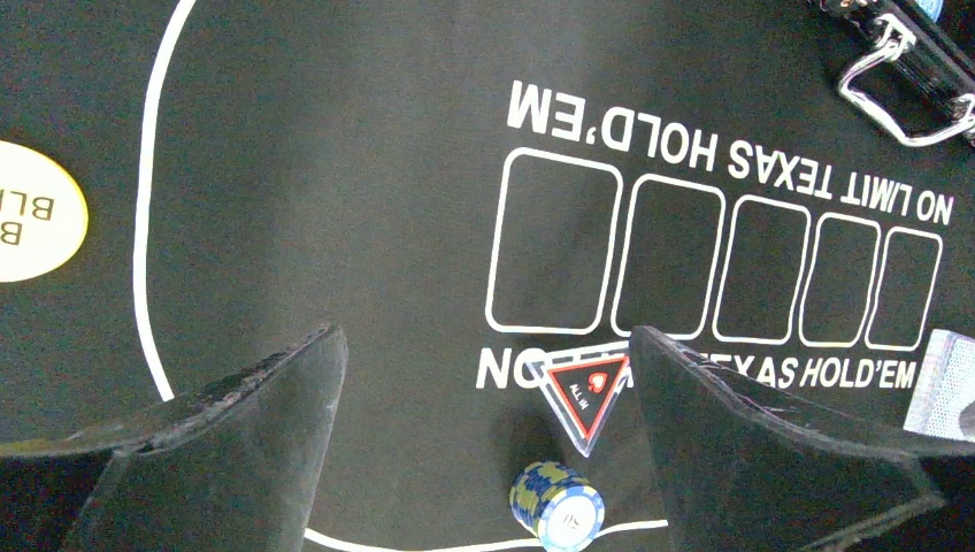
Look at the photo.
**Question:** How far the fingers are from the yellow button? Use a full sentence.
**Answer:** From the fingertips, the distance to the yellow button comes to 6.8in.

